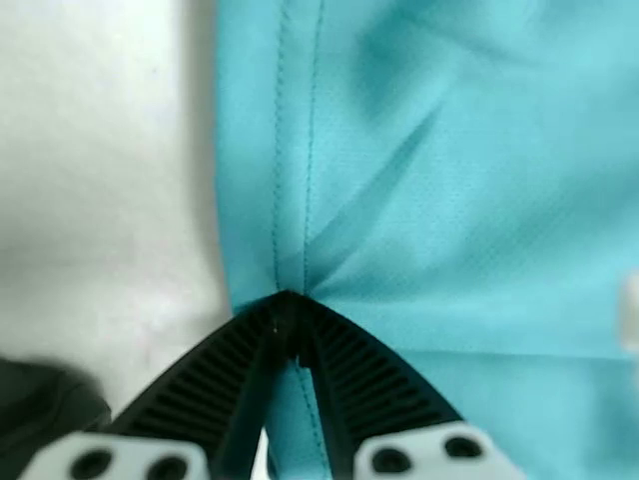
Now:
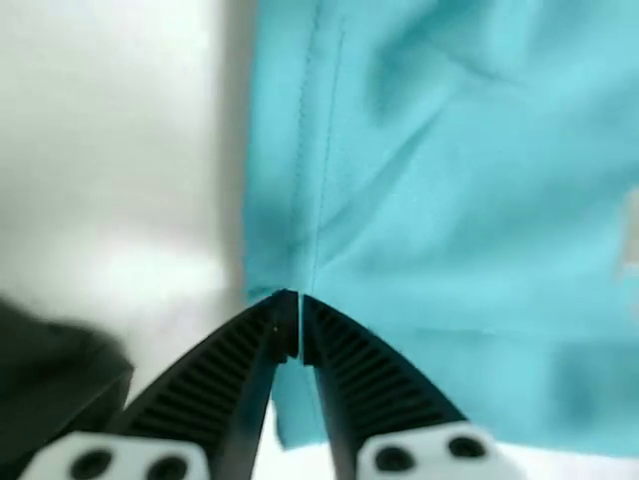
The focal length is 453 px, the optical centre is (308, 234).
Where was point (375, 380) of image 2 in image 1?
on the gripper
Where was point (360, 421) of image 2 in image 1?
on the gripper
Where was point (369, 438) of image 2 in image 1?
on the gripper
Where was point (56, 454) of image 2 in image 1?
on the gripper
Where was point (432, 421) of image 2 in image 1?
on the gripper
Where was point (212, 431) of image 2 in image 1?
on the gripper
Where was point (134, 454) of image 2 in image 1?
on the gripper
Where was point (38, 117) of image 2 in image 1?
out of view
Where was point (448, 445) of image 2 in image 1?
on the gripper
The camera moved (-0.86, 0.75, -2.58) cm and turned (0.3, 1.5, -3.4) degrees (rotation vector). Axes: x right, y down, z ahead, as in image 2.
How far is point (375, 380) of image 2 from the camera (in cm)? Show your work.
Match in image 1: it moves with the camera, so can't triangulate
Estimated depth ≈ 9.4 cm
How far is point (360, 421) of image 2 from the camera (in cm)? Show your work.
Match in image 1: it moves with the camera, so can't triangulate
Estimated depth ≈ 8.3 cm
